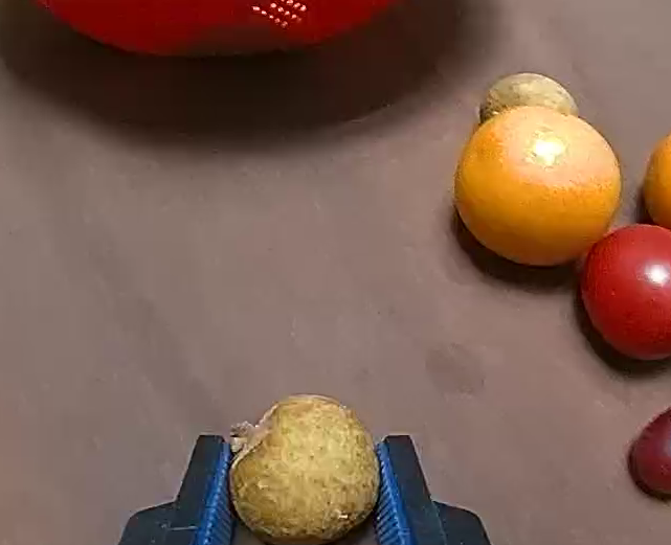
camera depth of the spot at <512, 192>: 13.5 centimeters
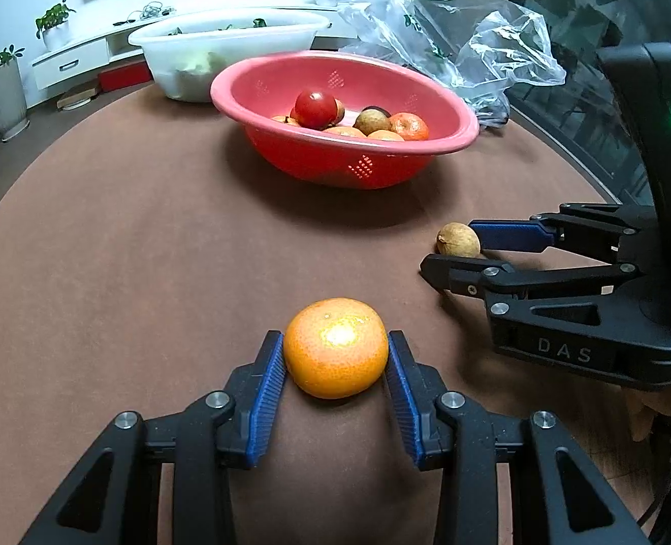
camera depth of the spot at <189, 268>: 15.4 centimeters
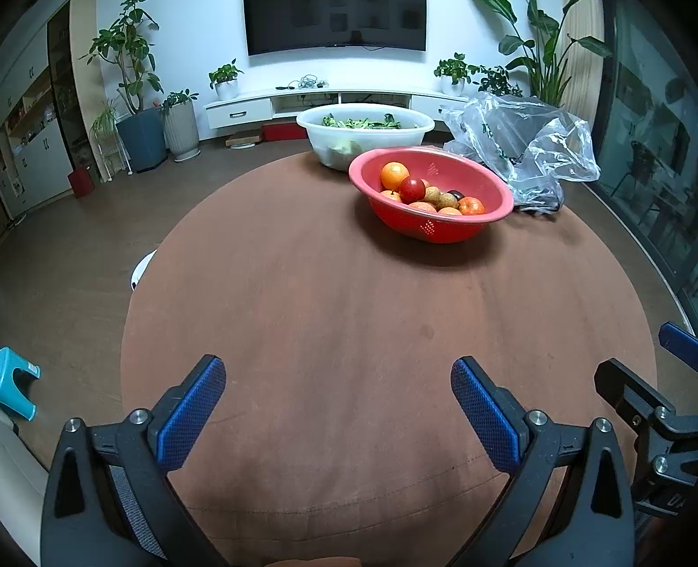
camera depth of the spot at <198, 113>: 167.4 centimeters
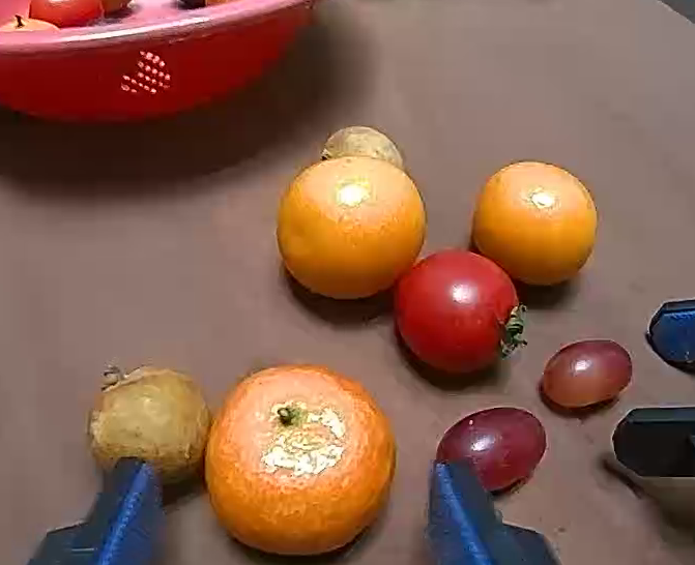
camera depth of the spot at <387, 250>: 16.1 centimeters
